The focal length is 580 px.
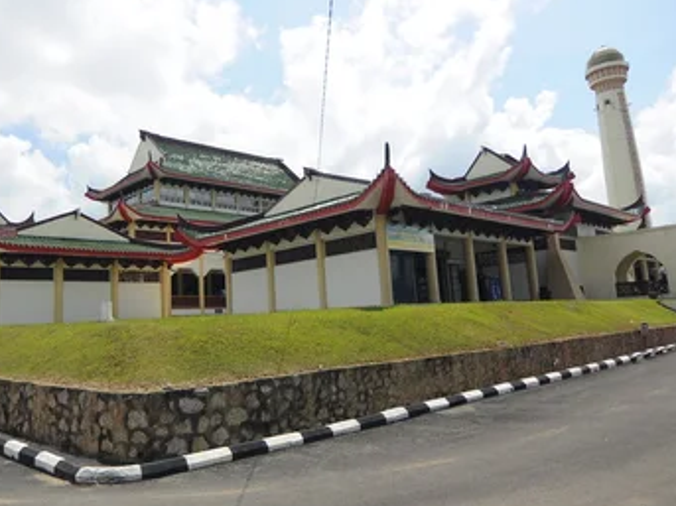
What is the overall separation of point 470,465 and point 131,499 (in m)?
4.01

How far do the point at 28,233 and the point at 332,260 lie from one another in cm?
1269

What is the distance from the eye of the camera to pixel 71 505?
610cm

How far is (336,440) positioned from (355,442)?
1.21 feet

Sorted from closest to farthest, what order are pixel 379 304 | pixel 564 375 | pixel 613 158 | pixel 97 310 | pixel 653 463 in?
1. pixel 653 463
2. pixel 564 375
3. pixel 379 304
4. pixel 97 310
5. pixel 613 158

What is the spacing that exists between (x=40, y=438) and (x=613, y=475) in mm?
8201

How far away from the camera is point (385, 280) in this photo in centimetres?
1962

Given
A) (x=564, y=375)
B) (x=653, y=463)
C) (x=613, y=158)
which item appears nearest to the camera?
(x=653, y=463)

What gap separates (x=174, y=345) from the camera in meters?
9.75

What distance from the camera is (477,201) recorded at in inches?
1420

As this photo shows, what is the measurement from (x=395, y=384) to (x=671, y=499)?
5731 millimetres

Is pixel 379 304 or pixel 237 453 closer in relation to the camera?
pixel 237 453

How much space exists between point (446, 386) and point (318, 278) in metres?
9.82

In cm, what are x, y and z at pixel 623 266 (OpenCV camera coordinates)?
(1579, 73, 3492)

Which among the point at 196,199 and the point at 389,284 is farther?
the point at 196,199

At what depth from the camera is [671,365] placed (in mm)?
17265

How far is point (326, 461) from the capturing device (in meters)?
7.78

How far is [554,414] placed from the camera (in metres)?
10.5

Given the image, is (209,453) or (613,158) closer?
(209,453)

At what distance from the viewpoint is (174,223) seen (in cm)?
3532

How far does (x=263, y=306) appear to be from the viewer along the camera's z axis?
78.7ft

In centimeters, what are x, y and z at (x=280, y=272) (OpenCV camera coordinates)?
(-241, 80, 2351)

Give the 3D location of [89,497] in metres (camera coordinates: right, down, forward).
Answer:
(-2.87, 2.82, 6.42)
